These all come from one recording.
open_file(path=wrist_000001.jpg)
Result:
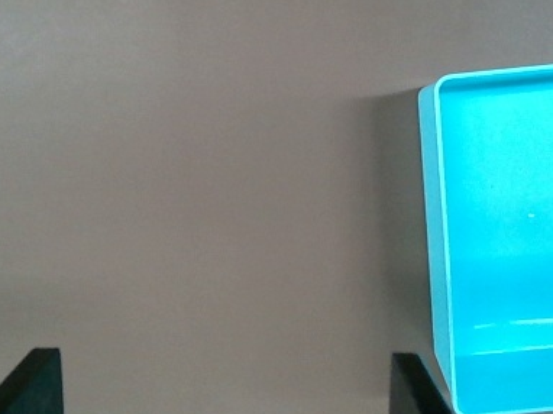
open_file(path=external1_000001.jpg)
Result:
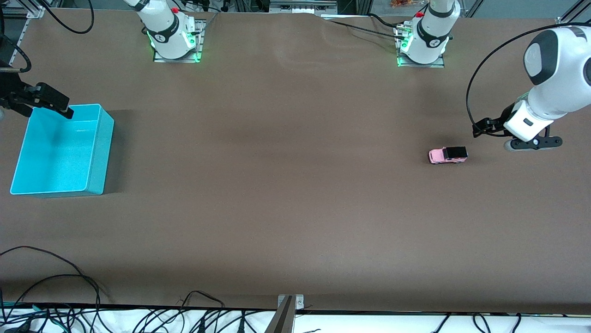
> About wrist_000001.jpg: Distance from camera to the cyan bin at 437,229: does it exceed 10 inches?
Yes
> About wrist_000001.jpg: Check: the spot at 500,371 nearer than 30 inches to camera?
Yes
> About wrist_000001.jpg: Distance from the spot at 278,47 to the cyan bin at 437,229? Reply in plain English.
It comes to 9.5 inches.
